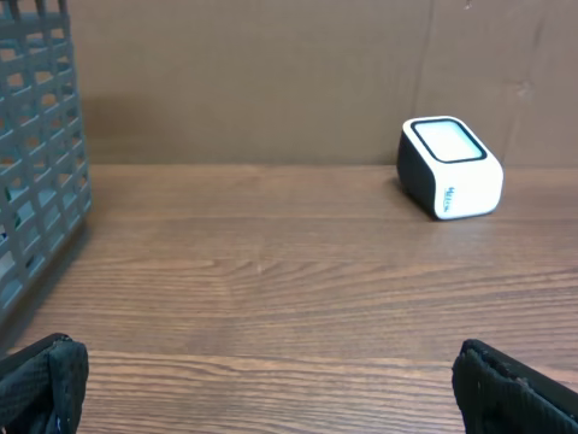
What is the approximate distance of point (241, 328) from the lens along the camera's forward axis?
323mm

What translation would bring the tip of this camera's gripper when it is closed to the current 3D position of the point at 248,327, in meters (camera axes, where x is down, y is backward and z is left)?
(0.058, -0.230, 0.027)

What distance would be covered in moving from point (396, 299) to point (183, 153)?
423 mm

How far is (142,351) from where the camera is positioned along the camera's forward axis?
0.986 feet

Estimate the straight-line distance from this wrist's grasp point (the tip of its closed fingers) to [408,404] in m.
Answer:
0.215

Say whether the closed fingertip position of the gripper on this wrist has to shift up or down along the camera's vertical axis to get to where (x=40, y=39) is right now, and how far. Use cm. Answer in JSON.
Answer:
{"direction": "up", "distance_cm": 17.8}

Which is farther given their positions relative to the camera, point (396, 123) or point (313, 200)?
point (396, 123)

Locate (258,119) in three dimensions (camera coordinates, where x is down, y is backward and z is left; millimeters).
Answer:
(-149, -599, 48)

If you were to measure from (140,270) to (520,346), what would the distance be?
1.125 feet

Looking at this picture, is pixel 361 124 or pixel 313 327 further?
pixel 361 124

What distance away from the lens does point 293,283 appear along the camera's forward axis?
373 millimetres

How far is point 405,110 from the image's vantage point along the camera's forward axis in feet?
1.916

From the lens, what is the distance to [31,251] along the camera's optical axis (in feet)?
0.998

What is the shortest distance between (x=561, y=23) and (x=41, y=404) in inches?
26.20

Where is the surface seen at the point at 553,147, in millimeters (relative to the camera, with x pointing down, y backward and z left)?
(-104, -605, -395)

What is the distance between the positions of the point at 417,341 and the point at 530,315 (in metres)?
0.108

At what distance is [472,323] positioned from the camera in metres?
0.333

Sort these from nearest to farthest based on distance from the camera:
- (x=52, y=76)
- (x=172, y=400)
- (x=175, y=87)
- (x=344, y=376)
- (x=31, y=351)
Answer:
1. (x=31, y=351)
2. (x=172, y=400)
3. (x=344, y=376)
4. (x=52, y=76)
5. (x=175, y=87)

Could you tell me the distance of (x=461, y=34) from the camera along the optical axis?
531mm

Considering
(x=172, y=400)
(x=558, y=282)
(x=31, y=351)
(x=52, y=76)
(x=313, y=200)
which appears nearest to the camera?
(x=31, y=351)

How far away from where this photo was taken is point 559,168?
0.609 m

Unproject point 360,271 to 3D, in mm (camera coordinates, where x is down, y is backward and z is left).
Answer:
(54, -391, -70)

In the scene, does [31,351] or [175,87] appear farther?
[175,87]

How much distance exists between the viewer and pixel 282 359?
298mm

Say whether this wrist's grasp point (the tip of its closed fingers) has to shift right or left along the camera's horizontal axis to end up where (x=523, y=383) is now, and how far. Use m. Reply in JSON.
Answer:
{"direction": "right", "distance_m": 0.050}

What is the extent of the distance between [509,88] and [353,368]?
0.477 meters

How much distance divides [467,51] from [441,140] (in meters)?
0.150
